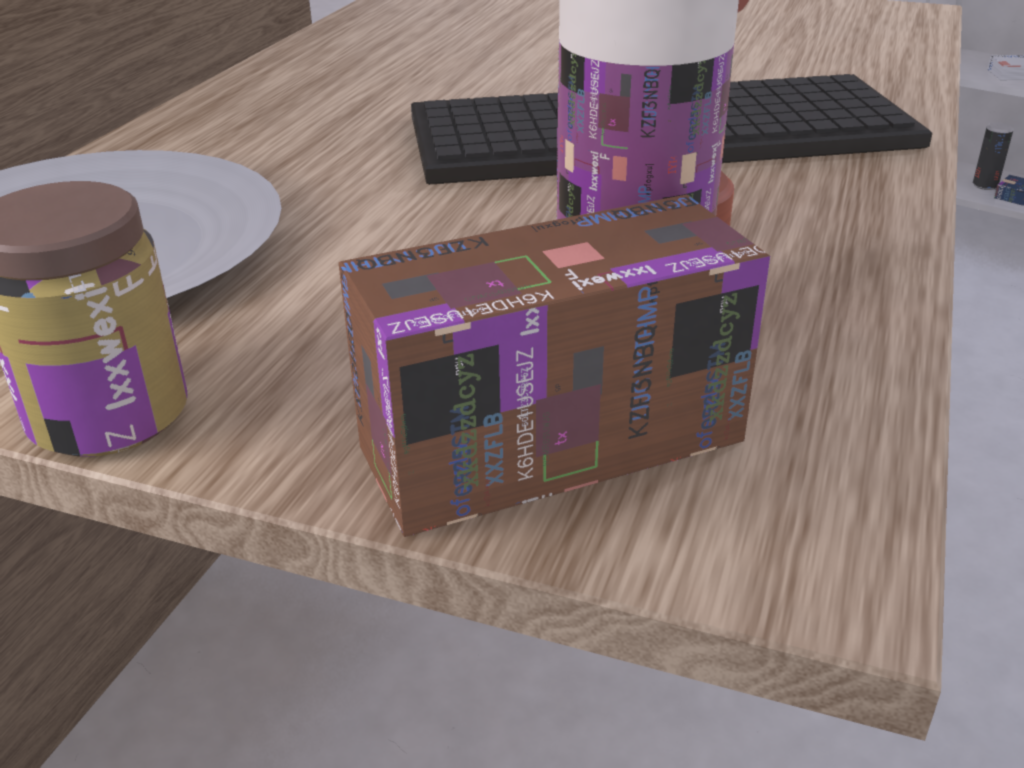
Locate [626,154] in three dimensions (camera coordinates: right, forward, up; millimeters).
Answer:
(49, 449, 98)

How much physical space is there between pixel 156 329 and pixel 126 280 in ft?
0.100

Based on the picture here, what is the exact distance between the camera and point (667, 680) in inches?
46.56

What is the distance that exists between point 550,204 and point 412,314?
318mm

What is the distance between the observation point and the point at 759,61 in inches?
36.09

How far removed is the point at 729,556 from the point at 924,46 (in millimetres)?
719

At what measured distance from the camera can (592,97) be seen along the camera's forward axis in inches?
17.45

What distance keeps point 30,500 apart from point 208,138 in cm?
38.3

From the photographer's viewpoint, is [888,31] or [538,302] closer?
[538,302]

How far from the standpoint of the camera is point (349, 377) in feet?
1.674

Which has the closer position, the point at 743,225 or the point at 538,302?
the point at 538,302

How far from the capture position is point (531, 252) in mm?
415

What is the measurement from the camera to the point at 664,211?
445 mm

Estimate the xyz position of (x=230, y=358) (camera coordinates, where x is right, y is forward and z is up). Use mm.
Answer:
(-141, 526, 13)

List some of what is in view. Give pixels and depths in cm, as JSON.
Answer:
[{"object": "keyboard", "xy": [751, 128], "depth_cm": 73.5}]

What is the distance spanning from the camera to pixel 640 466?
17.53 inches

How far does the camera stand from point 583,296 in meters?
0.386
